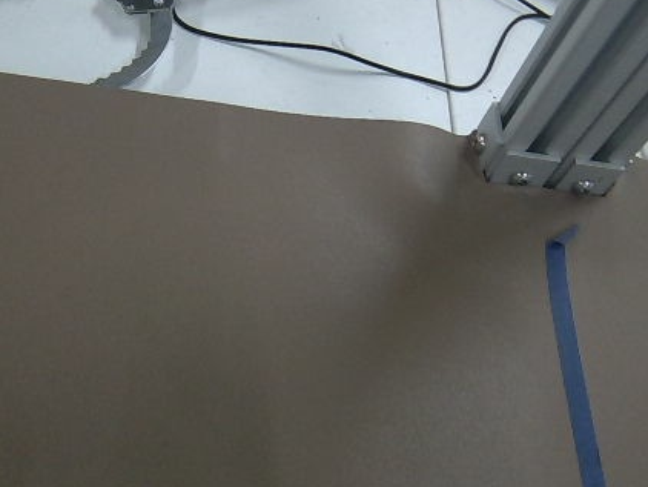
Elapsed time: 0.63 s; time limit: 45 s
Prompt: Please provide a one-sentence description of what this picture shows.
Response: The picture shows a brown sheet lying over a white surface, with a strip of tape, a grey metal post, a dark cable and part of a curved, toothed grey object at the top left.

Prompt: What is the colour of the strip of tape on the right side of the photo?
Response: The strip of tape is blue.

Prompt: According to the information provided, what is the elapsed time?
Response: The elapsed time is 0.63 s.

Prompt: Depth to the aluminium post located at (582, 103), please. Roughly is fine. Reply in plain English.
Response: The aluminium post located at (582, 103) sits about 31 cm away.

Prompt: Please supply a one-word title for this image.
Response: Workspace

